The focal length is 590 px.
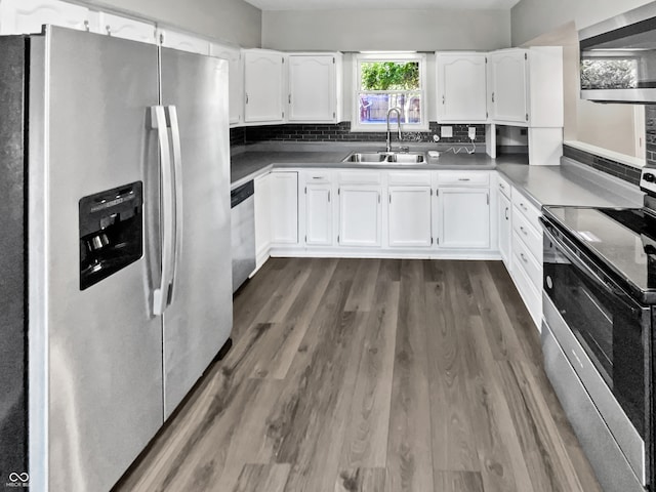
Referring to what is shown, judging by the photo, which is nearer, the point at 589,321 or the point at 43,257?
the point at 43,257

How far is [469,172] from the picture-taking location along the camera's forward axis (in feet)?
16.9

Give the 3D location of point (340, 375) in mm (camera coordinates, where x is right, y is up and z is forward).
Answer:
(65, -661, 2988)

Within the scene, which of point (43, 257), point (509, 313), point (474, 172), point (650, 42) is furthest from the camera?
point (474, 172)

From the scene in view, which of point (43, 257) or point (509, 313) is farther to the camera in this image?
point (509, 313)

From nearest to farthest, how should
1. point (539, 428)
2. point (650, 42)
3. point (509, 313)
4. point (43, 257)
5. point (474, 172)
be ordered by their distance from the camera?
point (43, 257)
point (650, 42)
point (539, 428)
point (509, 313)
point (474, 172)

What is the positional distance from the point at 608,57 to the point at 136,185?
1907 millimetres

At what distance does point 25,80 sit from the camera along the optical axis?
155 cm

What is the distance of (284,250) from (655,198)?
3.36 meters

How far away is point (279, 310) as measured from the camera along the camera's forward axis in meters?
4.04

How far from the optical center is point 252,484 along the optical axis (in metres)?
2.09

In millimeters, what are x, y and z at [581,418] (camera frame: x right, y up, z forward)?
(954, -649, 2203)

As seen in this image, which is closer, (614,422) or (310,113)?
(614,422)

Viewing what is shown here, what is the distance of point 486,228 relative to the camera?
519 cm

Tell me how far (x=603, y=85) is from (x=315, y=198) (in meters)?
3.22

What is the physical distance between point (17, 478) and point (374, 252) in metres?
4.03

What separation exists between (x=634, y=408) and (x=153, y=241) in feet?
5.45

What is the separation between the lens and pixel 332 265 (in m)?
5.20

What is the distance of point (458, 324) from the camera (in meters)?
3.71

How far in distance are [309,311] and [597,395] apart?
2.27 metres

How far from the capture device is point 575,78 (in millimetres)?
4711

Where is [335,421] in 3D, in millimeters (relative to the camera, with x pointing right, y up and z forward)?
(33, -756, 2521)

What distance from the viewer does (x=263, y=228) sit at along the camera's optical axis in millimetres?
5156
